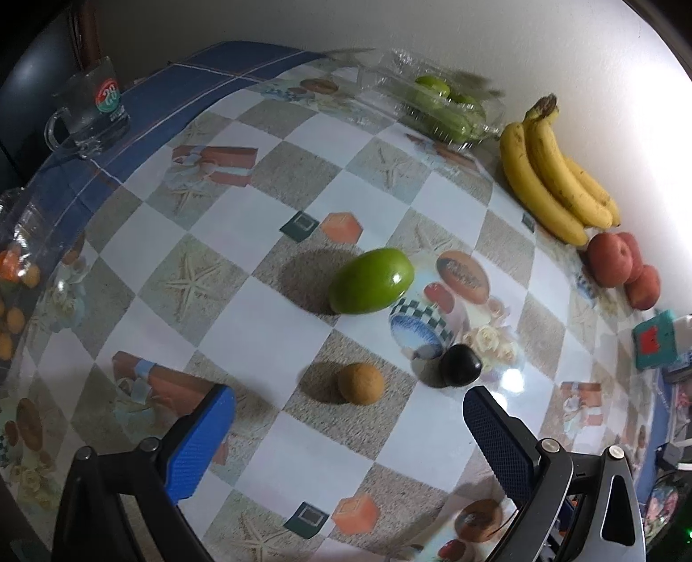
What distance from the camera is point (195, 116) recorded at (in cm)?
24.5

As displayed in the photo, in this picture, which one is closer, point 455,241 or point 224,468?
point 224,468

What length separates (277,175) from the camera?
219 mm

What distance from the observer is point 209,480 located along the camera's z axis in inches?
4.74

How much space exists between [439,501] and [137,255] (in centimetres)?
29.3

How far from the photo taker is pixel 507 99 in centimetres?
28.9

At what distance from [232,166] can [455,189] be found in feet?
0.695

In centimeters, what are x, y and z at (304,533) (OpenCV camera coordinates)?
(-2.7, 15.6, 11.6)

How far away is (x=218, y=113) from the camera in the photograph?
9.50 inches

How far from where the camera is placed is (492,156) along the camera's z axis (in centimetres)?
30.4

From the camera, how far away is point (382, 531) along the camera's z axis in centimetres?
12.2

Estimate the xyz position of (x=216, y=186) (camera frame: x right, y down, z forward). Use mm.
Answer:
(-109, -83, 206)

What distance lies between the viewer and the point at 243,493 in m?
0.121

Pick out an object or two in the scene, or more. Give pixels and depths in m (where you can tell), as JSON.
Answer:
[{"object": "dark plum", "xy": [461, 365], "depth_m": 0.161}, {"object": "worktop", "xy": [262, 215], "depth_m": 0.202}, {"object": "glass mug", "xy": [90, 112]}, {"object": "small brown fruit", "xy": [361, 383], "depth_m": 0.144}, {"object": "green fruit", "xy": [371, 281], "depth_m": 0.159}]

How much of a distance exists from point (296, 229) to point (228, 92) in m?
0.252

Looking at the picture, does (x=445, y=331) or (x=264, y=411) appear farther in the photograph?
(x=445, y=331)

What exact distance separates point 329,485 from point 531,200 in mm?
337

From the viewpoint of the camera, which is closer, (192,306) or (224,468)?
(224,468)
